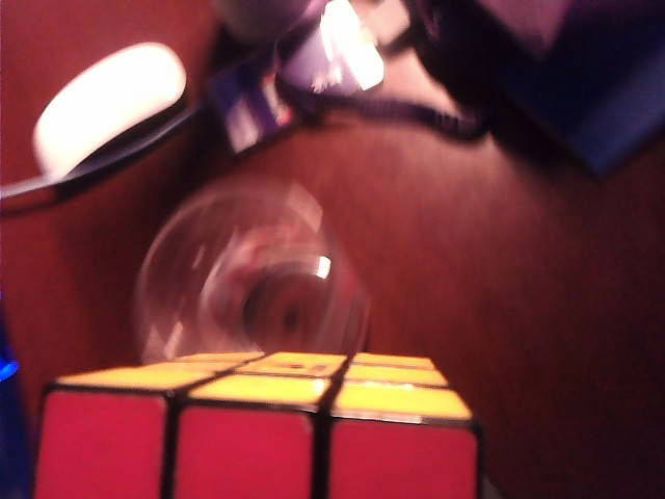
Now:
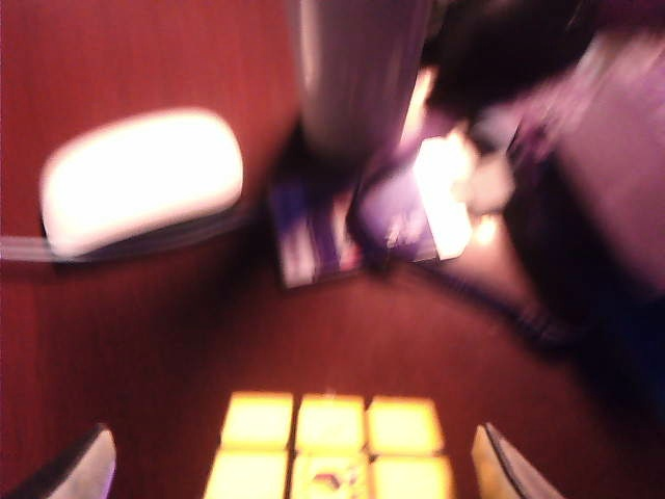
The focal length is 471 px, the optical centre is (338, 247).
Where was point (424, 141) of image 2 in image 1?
[327, 4]
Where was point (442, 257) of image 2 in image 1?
[363, 88]
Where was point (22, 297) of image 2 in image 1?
[38, 223]
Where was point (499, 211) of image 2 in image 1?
[402, 38]
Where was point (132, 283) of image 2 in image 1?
[117, 188]
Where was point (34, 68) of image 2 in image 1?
[10, 54]
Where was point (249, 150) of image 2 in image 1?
[187, 57]
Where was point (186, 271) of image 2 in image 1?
[156, 168]
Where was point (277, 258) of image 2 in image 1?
[225, 135]
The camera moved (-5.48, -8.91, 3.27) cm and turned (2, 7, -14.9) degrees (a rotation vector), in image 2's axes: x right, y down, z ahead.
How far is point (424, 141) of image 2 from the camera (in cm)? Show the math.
Match in image 1: (327, 4)
Lens distortion: small
Corrected for the turn = (327, 4) rotated by (-2, -7, 14.9) degrees = (330, 22)
Disparity in y = 22 - 141 = -119 px
Pixels from centre = 22 - 247 = -225 px
Depth = (focal length × move down - pixels from centre × move ahead) / disparity = (471 × (-8.91) - (-225) × 3.27) / (-119) = (-4196.61 - (-735.75)) / (-119) = -3460.86 / (-119) = 29.1 cm
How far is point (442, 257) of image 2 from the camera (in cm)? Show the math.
Match in image 1: (363, 88)
Lens distortion: small
Corrected for the turn = (363, 88) rotated by (-2, -7, 14.9) degrees = (343, 111)
Disparity in y = 111 - 257 = -146 px
Pixels from centre = 111 - 247 = -136 px
Depth = (focal length × move down - pixels from centre × move ahead) / disparity = (471 × (-8.91) - (-136) × 3.27) / (-146) = (-4196.61 - (-444.72)) / (-146) = -3751.89 / (-146) = 25.7 cm
